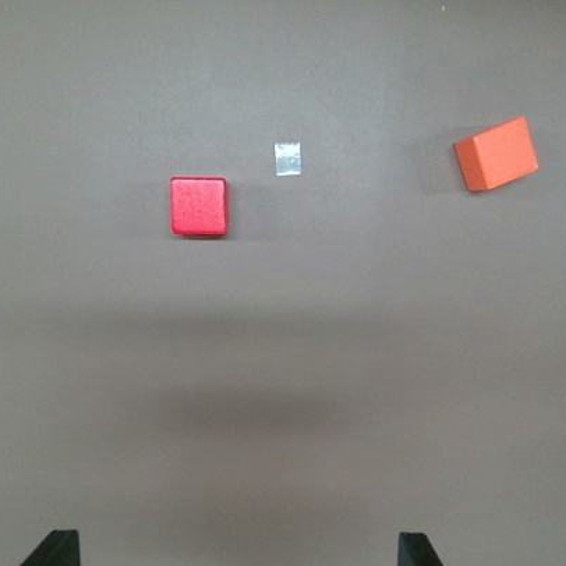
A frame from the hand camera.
Query: Set the gripper width for the red block at pixel (197, 195): how wide is it?
Result: 4.9 centimetres
